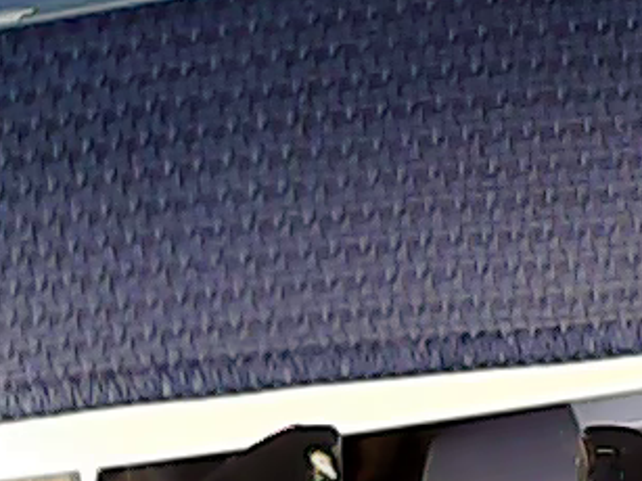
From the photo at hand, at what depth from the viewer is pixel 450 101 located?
217 millimetres

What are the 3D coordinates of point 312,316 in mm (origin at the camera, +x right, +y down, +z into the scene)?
(-1, 12, 225)

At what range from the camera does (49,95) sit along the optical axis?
222 mm

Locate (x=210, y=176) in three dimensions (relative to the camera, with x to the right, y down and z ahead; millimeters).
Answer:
(-18, -10, 222)

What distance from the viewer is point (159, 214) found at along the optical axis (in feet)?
0.735

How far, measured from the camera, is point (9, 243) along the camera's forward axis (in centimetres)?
22.7

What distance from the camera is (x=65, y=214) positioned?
0.740 feet

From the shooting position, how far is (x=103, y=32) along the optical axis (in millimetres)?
220

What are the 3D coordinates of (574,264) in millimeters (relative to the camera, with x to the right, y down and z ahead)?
(41, 4, 220)

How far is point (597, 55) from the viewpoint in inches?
8.45

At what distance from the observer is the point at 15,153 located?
224mm

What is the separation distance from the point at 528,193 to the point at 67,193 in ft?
0.244

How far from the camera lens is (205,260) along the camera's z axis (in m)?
0.225
